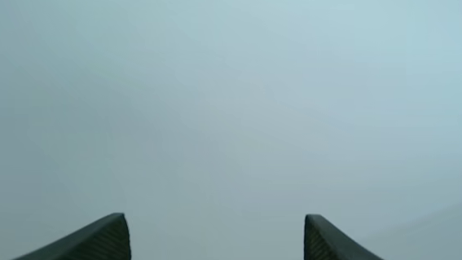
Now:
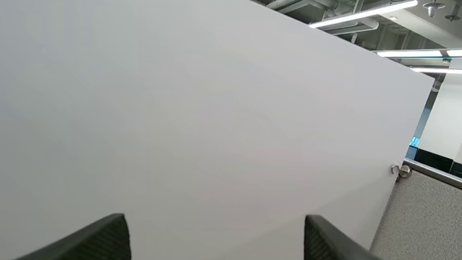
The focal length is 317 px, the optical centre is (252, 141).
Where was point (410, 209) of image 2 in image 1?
out of view
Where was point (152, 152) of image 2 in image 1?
[261, 119]
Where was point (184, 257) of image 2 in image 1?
[284, 247]
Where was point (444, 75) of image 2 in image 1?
out of view
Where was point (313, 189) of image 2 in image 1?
[452, 179]
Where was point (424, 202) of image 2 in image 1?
out of view
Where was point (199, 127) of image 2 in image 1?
[321, 91]
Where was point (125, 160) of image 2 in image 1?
[228, 129]
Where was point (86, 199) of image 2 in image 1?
[181, 172]
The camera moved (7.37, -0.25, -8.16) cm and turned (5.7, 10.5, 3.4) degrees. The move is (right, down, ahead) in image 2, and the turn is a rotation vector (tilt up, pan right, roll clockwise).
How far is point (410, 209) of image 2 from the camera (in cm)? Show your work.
In image 1: out of view, so can't triangulate
Estimated depth ~ 49.6 cm
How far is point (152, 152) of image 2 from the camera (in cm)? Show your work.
In image 1: (261, 119)
Lens distortion: small
Without the rotation = (261, 119) rotated by (-5.7, -10.5, -3.4) degrees = (202, 152)
Disparity in x = 202 - 152 = 50 px
Pixels from centre = 202 - 252 = -50 px
Depth = (focal length * move right - pixels from centre * move ahead) / disparity = (317 * 7.37 - (-50) * (-8.16)) / 50 = (2336.29 - 408) / 50 = 1928.29 / 50 = 38.6 cm
